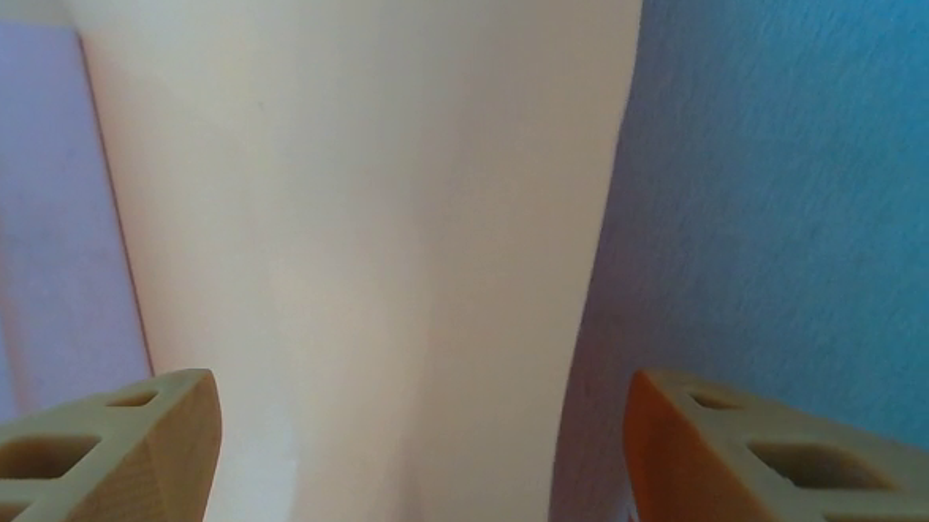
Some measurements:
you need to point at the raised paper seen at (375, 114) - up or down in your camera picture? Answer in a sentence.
To aim directly at the raised paper seen at (375, 114), the end effector must shift, in its own camera frame, up.

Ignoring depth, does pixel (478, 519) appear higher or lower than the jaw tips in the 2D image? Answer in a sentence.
In the 2D image, pixel (478, 519) appears lower than the jaw tips.

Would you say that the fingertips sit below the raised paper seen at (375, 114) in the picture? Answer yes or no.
Yes.

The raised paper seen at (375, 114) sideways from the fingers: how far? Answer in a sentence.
Relative to the jaws, the side-to-side position of the raised paper seen at (375, 114) is 0.011 metres left.

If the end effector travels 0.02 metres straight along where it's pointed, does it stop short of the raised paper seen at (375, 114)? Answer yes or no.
yes

